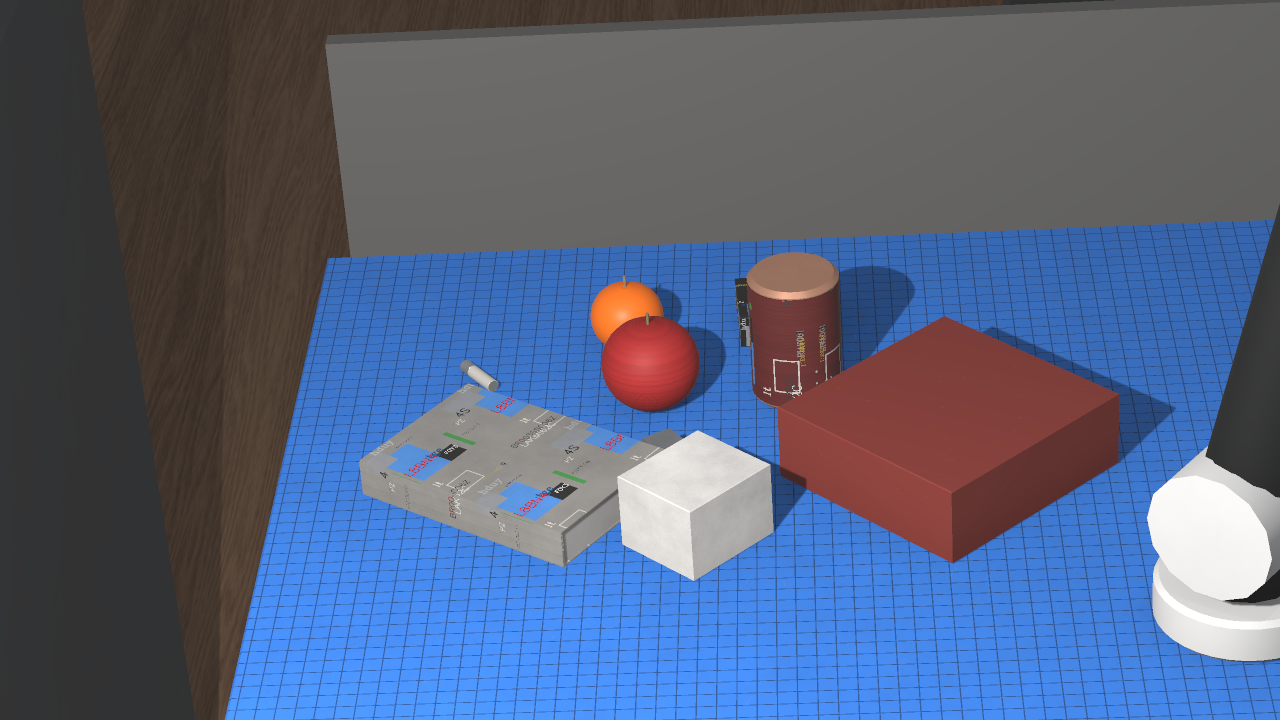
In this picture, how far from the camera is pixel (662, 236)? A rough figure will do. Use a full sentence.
Measured from the camera, pixel (662, 236) is 321 cm away.
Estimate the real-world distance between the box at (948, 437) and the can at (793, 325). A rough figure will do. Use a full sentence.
The distance separating the box at (948, 437) and the can at (793, 325) is roughly 19 cm.
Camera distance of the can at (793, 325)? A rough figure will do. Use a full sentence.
The estimated depth of the can at (793, 325) from the camera is 269 cm.
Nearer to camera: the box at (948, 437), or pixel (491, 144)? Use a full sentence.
In this photo, of the box at (948, 437) and pixel (491, 144), the one closer to the camera is the box at (948, 437).
